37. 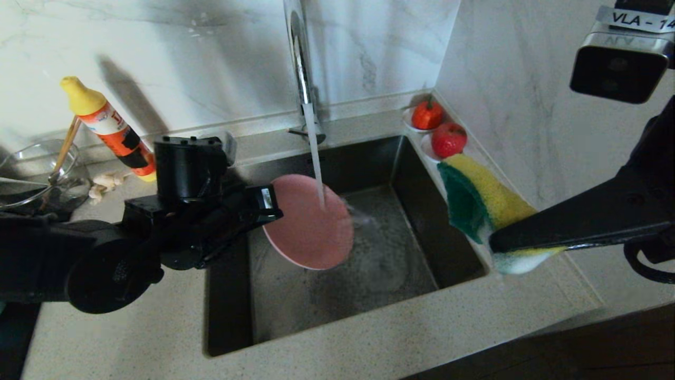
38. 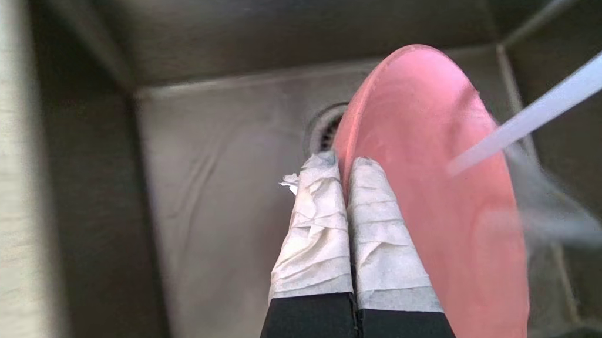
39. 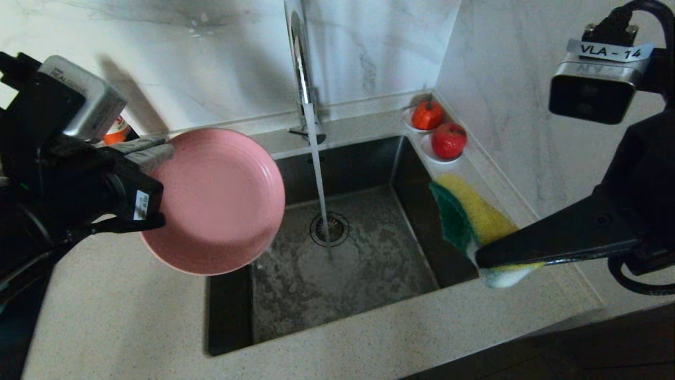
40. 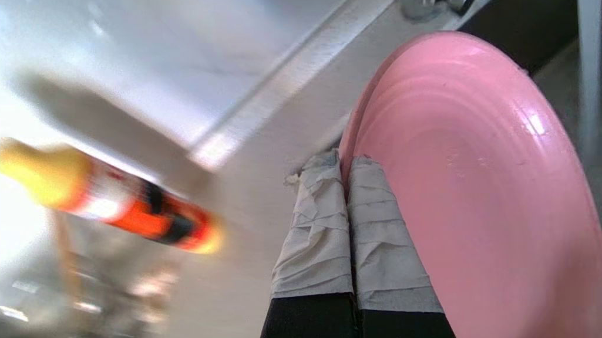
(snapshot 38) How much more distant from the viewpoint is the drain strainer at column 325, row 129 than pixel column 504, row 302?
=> Approximately 8.5 inches.
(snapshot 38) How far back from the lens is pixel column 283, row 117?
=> Approximately 15.8 inches.
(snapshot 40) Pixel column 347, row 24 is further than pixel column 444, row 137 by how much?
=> Approximately 10.5 inches.
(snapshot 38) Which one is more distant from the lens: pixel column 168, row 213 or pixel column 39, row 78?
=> Pixel column 168, row 213.
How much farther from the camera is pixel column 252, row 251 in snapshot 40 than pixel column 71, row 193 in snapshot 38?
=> 6.8 inches.
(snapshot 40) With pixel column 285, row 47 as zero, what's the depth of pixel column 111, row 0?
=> Approximately -4.1 inches.
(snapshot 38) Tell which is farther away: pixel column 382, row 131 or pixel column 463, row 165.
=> Pixel column 463, row 165.
